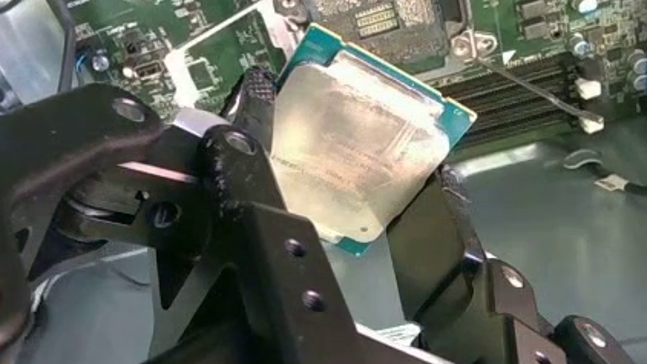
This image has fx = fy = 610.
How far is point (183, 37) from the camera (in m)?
0.291
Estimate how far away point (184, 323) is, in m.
0.098
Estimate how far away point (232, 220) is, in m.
0.092
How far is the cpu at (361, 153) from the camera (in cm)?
15.1
